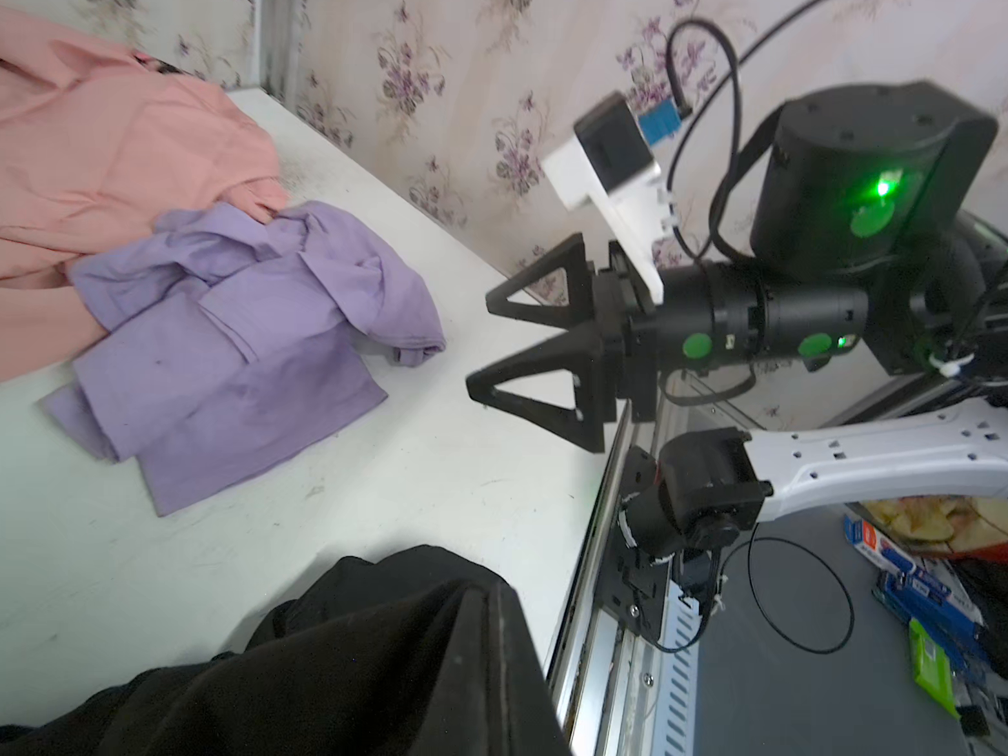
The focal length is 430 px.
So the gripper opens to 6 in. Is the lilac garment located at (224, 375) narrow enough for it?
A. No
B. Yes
A

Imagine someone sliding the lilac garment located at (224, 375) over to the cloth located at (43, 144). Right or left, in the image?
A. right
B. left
B

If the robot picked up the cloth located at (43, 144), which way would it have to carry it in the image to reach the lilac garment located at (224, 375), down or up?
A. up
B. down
B

